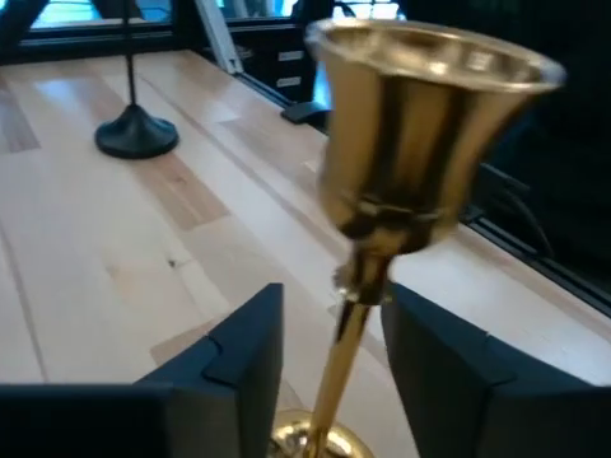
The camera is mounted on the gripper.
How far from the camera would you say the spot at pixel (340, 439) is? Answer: around 16.8 centimetres
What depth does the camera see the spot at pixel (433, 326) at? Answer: around 7.7 centimetres
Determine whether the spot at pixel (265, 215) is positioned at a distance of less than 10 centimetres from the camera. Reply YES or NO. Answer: NO
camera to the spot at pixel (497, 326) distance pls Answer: around 23.7 centimetres
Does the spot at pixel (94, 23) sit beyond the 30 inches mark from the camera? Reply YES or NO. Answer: NO
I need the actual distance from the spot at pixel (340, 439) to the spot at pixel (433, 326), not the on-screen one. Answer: around 11.4 centimetres
